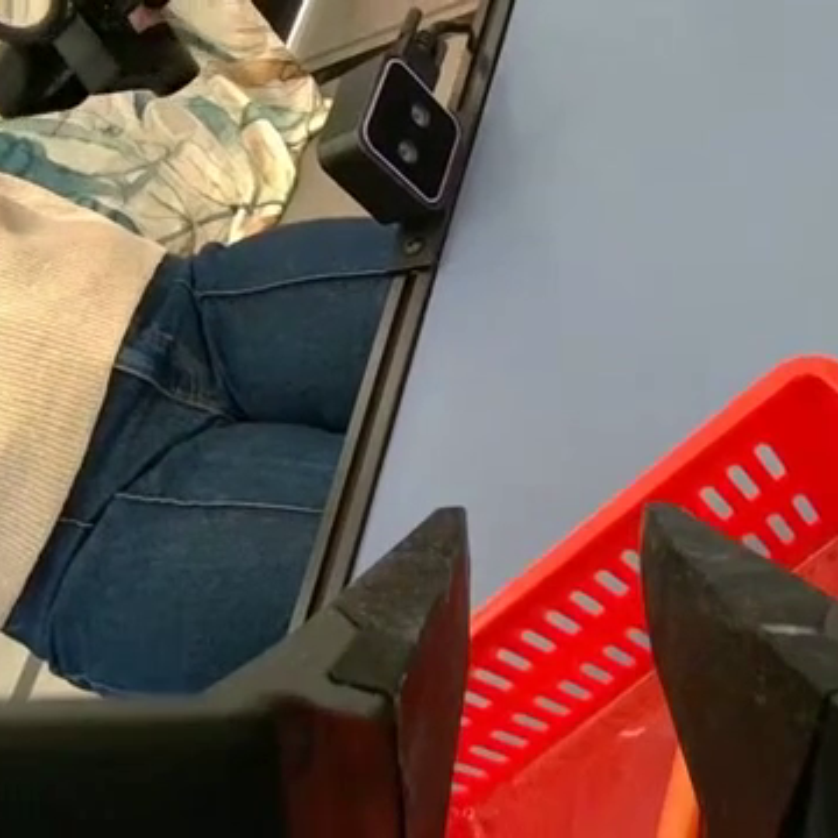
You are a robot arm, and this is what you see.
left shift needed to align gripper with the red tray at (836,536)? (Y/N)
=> N
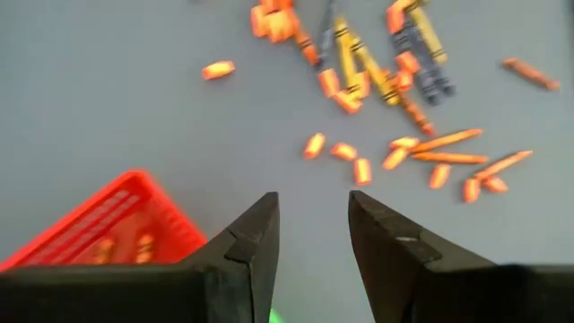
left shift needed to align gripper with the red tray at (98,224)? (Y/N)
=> Y
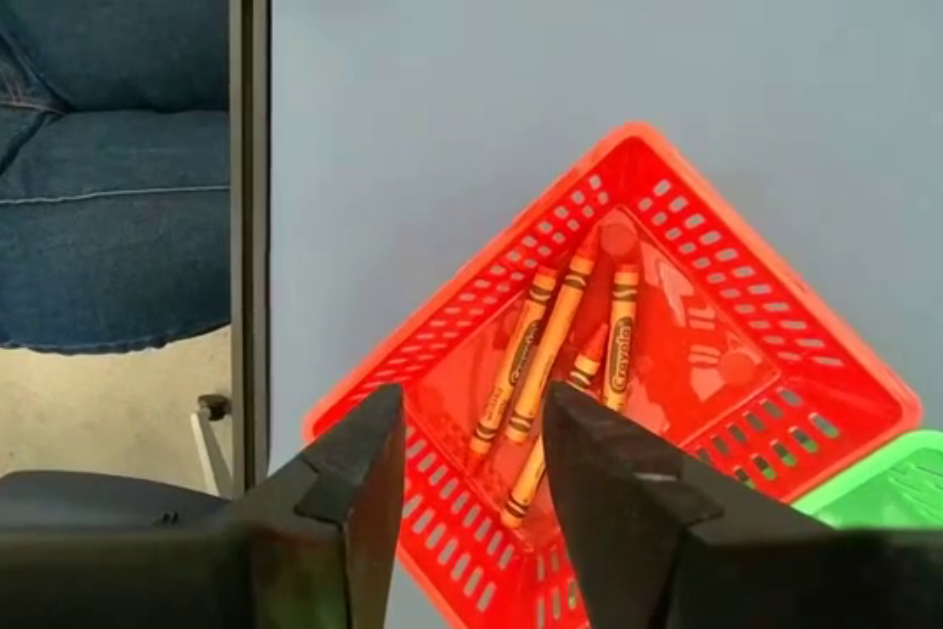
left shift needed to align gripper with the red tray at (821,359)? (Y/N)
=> N
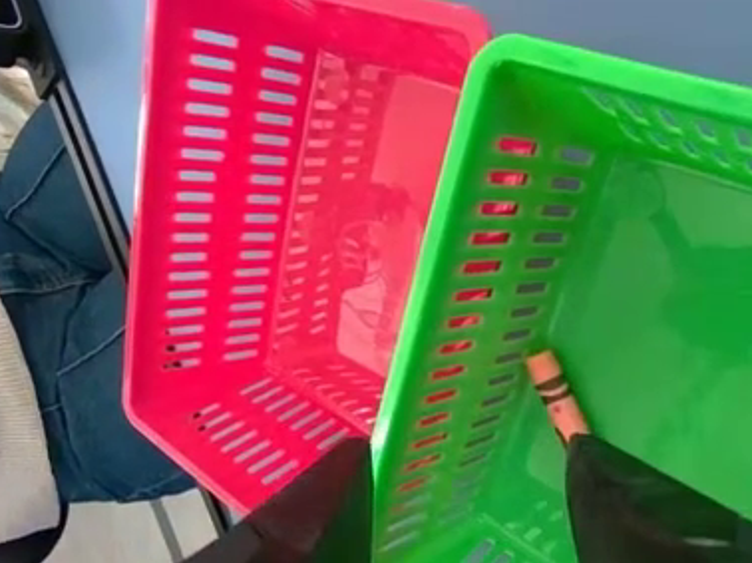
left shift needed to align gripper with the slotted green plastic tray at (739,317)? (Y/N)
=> N
